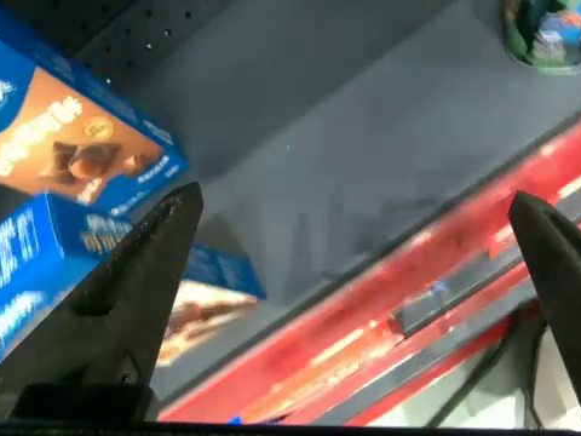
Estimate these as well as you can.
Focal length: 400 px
Query: For point <287, 76> and point <347, 136>, which is farther from the camera?
Result: point <287, 76>
Query: For point <339, 32> and point <150, 75>, which is farther from the camera?
Result: point <150, 75>
Query: For point <263, 320> and point <262, 166>, which is farther from the camera?
Result: point <262, 166>
Query: Measure how far point <287, 76> and point <522, 107> are from each other.
Result: 17.9 centimetres
Query: Need depth of point <522, 107> from the camera.
Result: 23.7 centimetres
